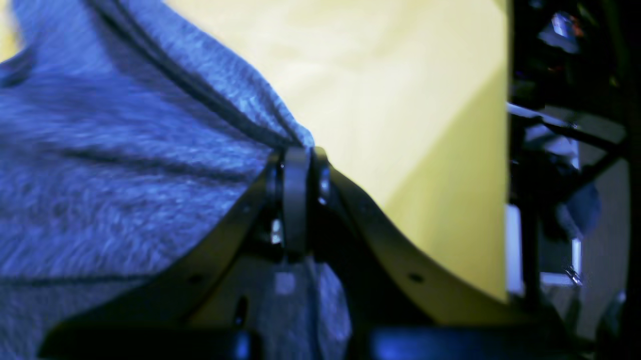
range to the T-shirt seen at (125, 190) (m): 0.15
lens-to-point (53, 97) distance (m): 0.14
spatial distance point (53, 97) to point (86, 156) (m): 0.04
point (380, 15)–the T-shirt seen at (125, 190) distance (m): 0.23
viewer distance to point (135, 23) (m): 0.15
